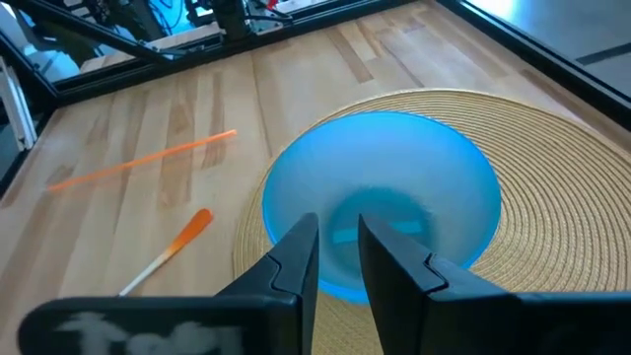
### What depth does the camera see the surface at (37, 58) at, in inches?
roughly 21.3 inches

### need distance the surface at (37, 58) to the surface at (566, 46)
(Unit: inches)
roughly 89.7 inches

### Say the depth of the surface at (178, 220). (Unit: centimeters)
roughly 34.6 centimeters

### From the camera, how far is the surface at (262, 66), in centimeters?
roughly 53.6 centimeters

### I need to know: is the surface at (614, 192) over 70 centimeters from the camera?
no

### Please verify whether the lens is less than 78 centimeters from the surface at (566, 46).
no

